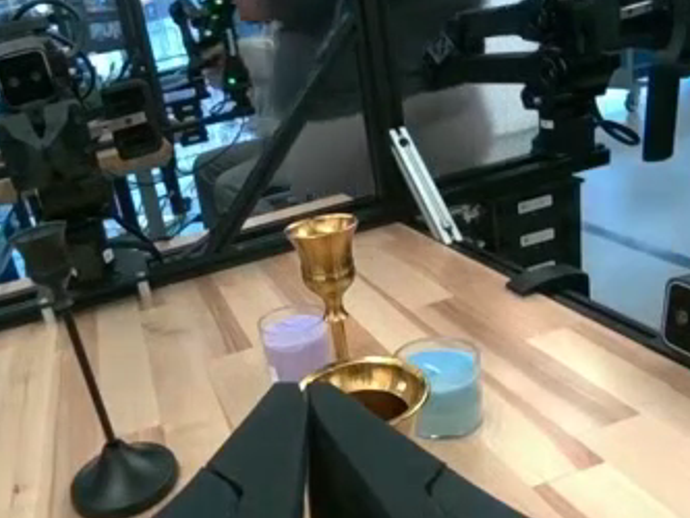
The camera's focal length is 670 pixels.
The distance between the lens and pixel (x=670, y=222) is 292.4 centimeters.
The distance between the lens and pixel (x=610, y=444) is 38.3 centimeters.
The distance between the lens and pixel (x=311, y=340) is 48.4 centimeters.
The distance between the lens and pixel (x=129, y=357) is 57.7 centimeters.
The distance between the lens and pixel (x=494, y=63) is 90.6 centimeters.
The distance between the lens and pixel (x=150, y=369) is 54.9 centimeters.
